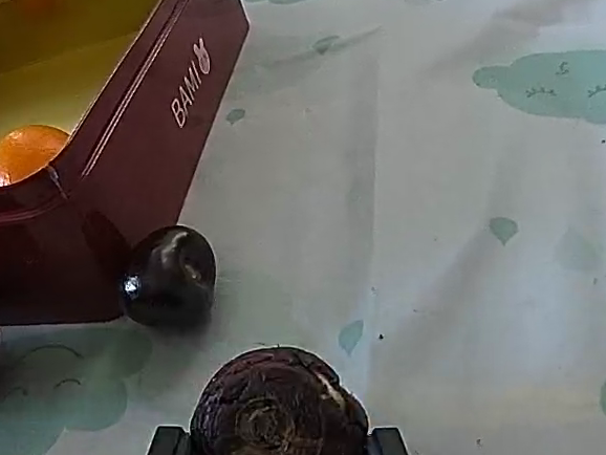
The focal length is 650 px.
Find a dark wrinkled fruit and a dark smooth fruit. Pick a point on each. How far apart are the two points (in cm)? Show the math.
Dark wrinkled fruit: at (278, 430), depth ≈ 11.2 cm
Dark smooth fruit: at (167, 287), depth ≈ 15.8 cm
Offset across the image ≈ 3.7 cm
Depth offset = 15.8 − 11.2 = 4.6 cm
Straight-line distance = √(offset across the image² + depth offset²) = √(3.7² + 4.6²) = 5.9 cm
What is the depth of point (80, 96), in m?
0.278
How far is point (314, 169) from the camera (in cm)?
19.7
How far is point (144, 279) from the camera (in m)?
0.161
